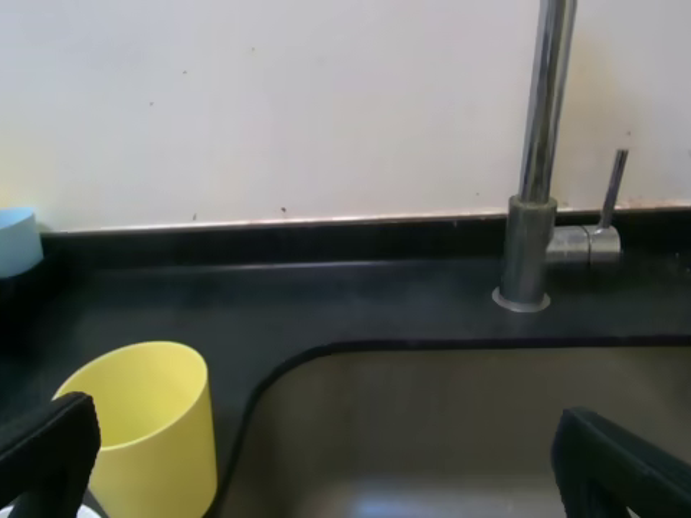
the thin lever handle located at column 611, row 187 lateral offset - right 21.1 centimeters
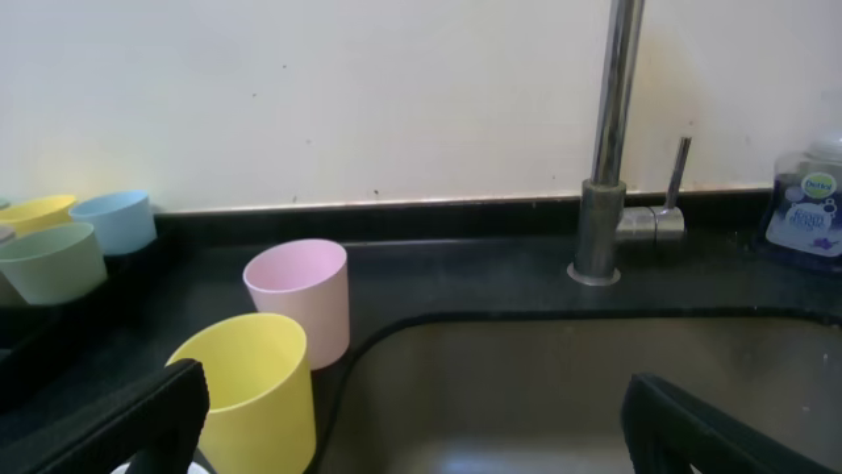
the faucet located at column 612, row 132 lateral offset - right 14.9 centimeters
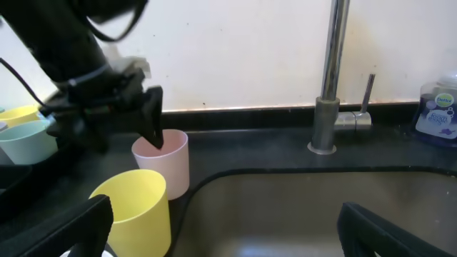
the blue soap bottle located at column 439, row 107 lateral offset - right 34.0 centimeters
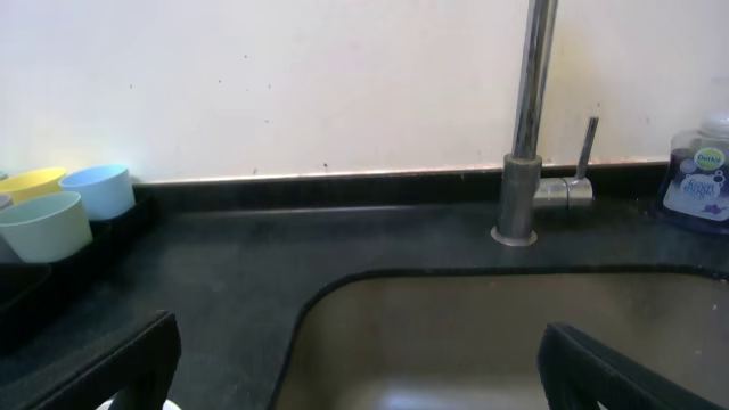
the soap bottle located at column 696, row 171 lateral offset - right 33.7 centimeters
